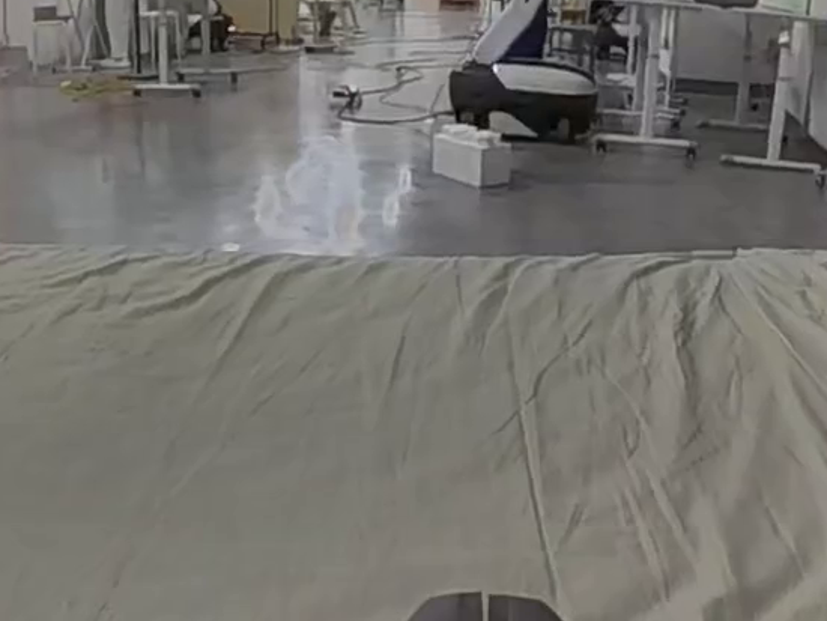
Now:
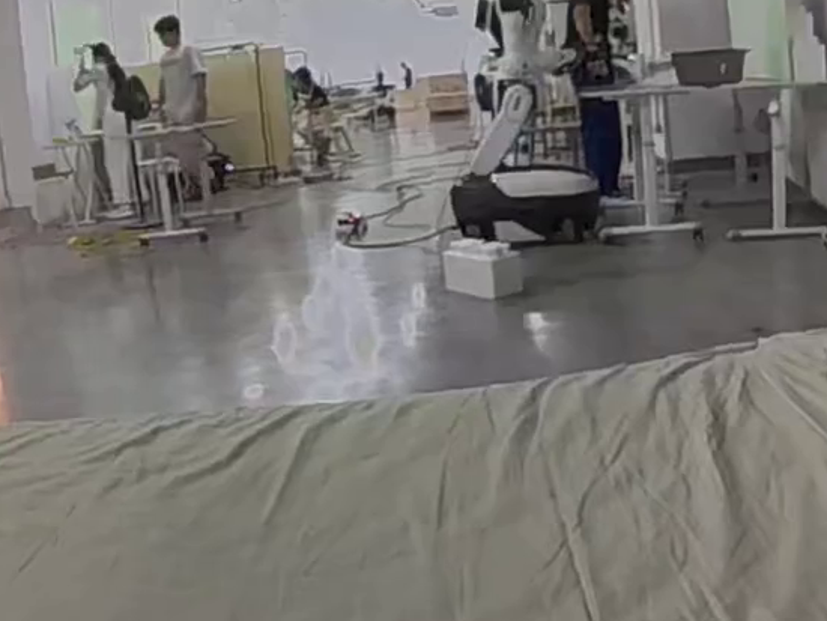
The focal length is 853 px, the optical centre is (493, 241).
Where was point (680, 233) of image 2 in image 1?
[673, 149]
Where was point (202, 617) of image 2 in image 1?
[142, 444]
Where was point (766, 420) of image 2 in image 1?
[734, 326]
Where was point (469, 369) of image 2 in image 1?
[446, 247]
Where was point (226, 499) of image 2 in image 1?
[182, 334]
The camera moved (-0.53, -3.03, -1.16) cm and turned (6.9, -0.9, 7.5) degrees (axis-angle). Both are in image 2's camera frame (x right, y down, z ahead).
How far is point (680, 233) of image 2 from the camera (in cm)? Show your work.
Same point in image 1: (673, 149)
Lens distortion: small
With the camera's turn undone = (673, 149) rotated by (-6.9, 0.9, -7.5) degrees = (679, 228)
Parallax in y = 228 - 233 = -5 px, too small to triangulate
Depth by eye ≈ 413.6 cm
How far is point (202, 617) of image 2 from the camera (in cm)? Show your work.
Same point in image 1: (142, 444)
Lens distortion: too large to triangulate
Depth by eye ≈ 58.1 cm
